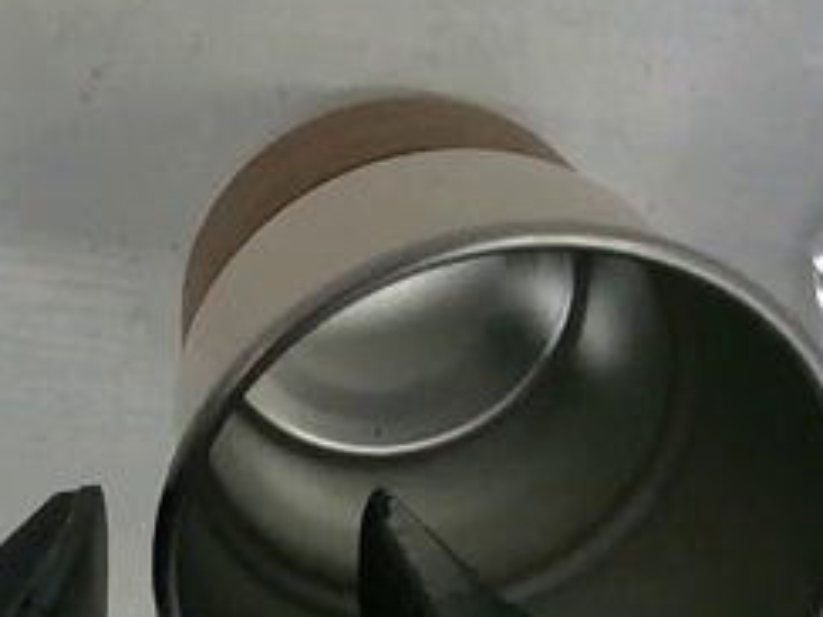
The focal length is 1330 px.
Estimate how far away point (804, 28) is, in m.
0.206
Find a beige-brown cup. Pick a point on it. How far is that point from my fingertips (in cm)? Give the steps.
Where the fingertips would meet: at (223, 487), depth ≈ 14.9 cm
Beige-brown cup: at (423, 315), depth ≈ 22.1 cm
Forward = object depth − fingertip depth = 22.1 − 14.9 = 7.2 cm
Right of the fingertips ≈ 3.2 cm
Down from the fingertips ≈ -2.0 cm
Total distance = √(forward² + right² + down²) = √(7.2² + 3.2² + (-2.0)²) = 8.1 cm
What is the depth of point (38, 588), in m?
0.112
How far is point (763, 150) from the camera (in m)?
0.213
